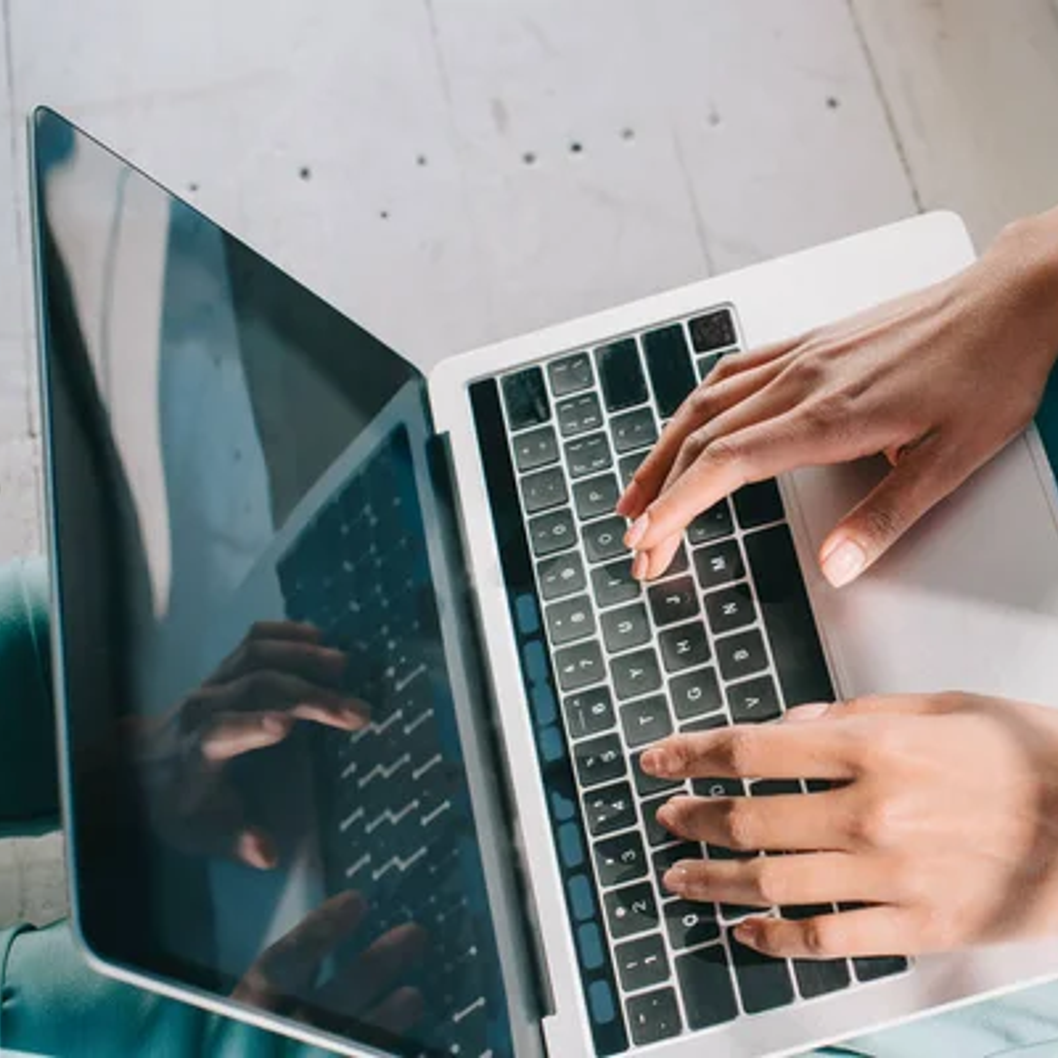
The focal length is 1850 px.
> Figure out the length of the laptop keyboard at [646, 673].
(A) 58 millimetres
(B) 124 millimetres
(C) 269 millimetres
(C)
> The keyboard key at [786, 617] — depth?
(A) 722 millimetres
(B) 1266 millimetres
(A)
